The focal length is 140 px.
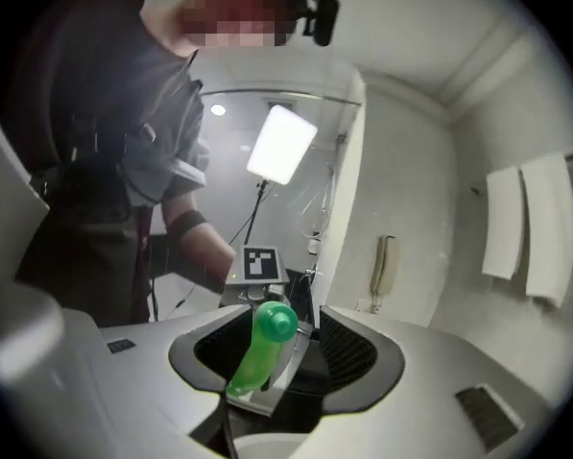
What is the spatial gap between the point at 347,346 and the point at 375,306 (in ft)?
1.82

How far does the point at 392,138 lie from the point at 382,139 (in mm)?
53

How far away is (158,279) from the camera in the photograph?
1.26 meters

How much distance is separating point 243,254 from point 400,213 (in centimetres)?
59.0

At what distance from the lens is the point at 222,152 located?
4.359ft

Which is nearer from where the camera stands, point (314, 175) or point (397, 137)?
point (397, 137)

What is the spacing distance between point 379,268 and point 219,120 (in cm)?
185.9

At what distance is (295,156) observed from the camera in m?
0.81

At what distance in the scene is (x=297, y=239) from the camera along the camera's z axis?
121.7 cm

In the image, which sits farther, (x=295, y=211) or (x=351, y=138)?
(x=295, y=211)

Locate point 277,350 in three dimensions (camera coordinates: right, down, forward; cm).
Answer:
(-0.9, 12.6, 12.4)

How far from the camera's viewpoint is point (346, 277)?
0.51 meters

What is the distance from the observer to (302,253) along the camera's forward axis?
122.6 centimetres

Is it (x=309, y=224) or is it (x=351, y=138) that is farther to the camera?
(x=309, y=224)

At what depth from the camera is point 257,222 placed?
1273 mm

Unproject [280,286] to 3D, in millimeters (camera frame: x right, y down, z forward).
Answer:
(-9, 86, 209)

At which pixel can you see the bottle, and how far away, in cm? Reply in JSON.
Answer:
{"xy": [259, 353], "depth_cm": 11.8}

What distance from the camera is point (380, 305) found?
457mm
